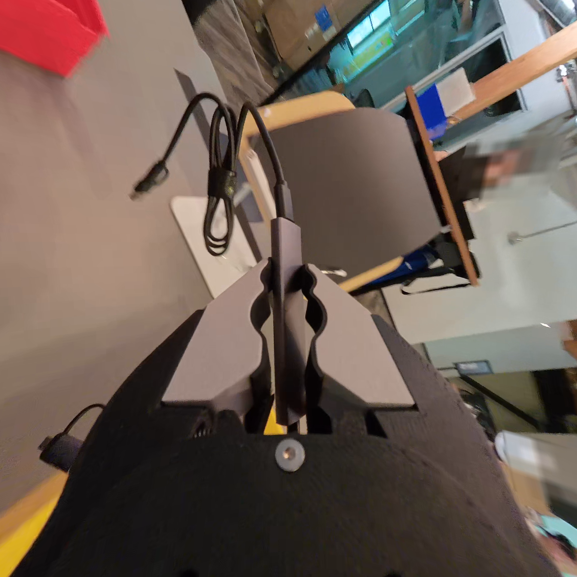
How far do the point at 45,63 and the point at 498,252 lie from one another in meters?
4.893

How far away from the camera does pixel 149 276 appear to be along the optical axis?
0.372 m

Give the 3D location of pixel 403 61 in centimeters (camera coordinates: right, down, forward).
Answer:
(198.8, -394.2, 419.7)

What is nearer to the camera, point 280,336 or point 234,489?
point 234,489

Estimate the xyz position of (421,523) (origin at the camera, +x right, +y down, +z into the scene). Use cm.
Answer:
(2.3, 4.0, 4.1)

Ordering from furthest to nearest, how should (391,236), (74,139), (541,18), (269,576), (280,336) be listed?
(541,18), (391,236), (74,139), (280,336), (269,576)

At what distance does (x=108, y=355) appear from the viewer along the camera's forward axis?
302mm

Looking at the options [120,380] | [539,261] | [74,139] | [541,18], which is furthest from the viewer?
[539,261]

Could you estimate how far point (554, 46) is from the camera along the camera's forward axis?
5.756 feet

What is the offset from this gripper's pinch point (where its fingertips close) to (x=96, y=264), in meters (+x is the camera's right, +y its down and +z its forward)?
(-0.254, -0.017, 0.167)

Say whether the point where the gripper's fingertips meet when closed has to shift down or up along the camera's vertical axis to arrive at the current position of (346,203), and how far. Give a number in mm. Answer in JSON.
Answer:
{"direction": "up", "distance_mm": 138}

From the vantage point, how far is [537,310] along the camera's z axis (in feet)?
12.033

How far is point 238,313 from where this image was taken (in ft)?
0.305

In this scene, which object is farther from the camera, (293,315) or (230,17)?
(230,17)

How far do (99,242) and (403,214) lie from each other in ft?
1.691

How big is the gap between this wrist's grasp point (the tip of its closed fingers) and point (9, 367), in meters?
0.297

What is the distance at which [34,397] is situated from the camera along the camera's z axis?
242 mm

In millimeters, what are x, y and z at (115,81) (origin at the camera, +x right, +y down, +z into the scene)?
(-304, -363, 426)

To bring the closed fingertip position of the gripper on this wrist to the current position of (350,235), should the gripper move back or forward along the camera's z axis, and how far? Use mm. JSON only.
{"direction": "forward", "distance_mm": 284}

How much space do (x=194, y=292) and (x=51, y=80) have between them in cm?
35.4

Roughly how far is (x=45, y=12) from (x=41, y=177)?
18.0cm

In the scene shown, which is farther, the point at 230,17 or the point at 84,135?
the point at 230,17

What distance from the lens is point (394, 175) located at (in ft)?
1.583

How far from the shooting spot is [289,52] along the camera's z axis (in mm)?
3021

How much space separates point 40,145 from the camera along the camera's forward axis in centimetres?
30.7

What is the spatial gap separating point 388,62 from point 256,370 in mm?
6078

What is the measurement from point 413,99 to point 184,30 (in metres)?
1.227
